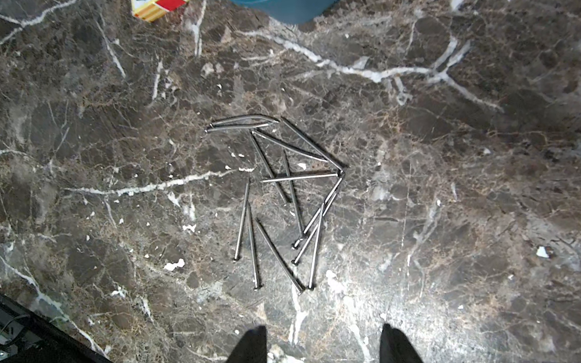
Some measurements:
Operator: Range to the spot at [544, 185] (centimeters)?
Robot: 17.1 cm
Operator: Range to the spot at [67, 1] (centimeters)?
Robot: 40.5 cm
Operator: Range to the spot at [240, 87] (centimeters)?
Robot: 28.0 cm
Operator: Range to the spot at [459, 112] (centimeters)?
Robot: 19.2 cm
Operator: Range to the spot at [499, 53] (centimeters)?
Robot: 17.9 cm
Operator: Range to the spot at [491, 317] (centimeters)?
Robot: 18.9 cm
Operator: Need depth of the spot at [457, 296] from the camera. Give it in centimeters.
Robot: 19.9 cm
